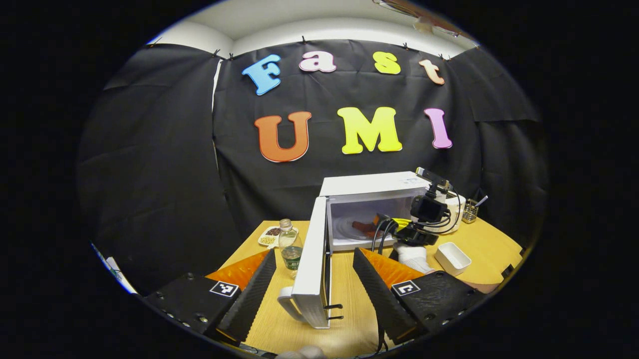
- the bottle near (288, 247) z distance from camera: 13.5 in
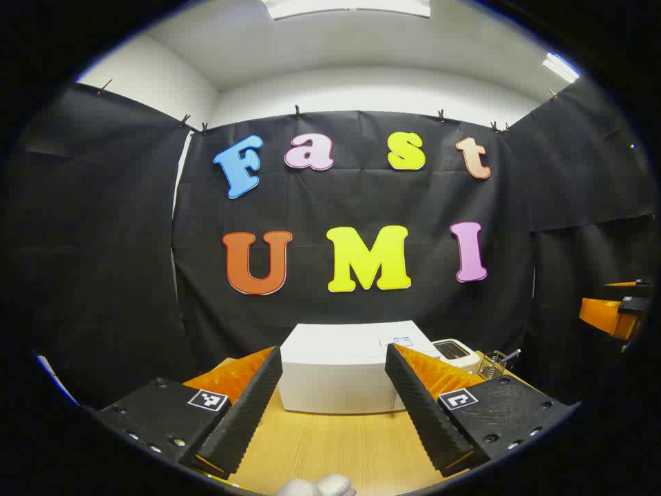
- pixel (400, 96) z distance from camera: 37.7 in
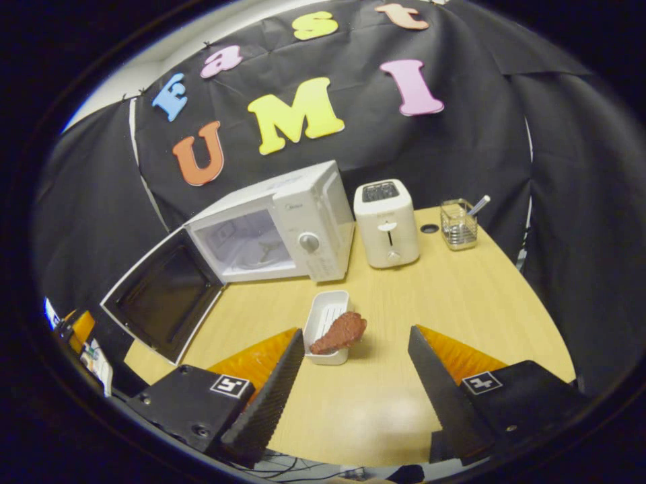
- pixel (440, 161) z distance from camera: 26.0 in
